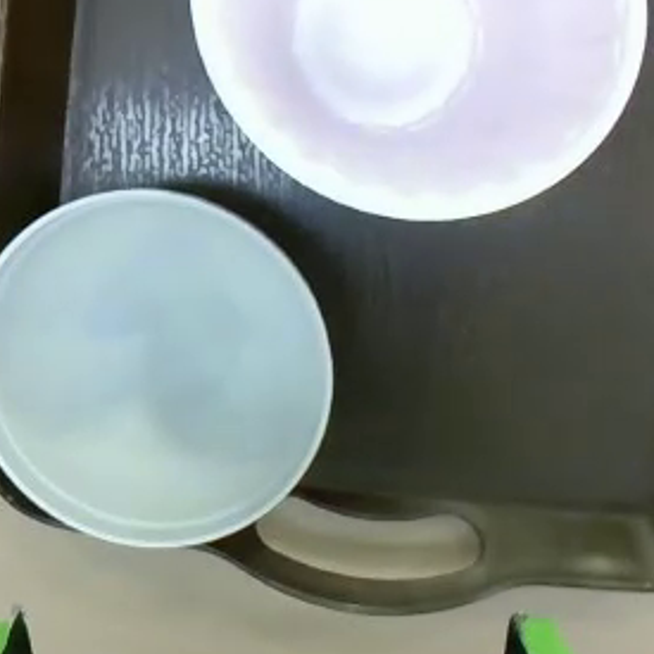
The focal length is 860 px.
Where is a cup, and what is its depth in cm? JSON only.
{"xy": [148, 365], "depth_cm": 31.2}
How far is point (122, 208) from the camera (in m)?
0.257
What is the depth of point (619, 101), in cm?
16.8
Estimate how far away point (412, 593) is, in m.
0.303
